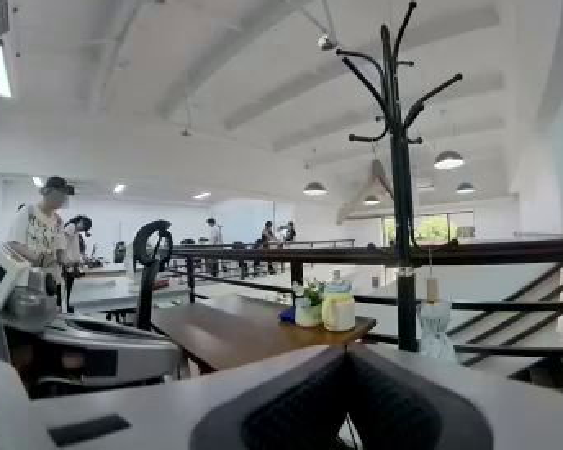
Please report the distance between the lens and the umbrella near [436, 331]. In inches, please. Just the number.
20.0
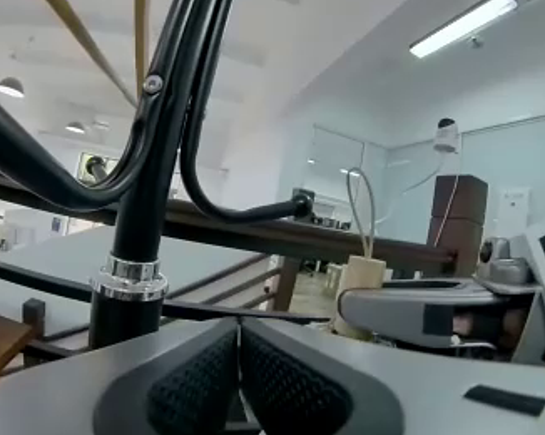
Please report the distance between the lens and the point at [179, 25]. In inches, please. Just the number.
5.2
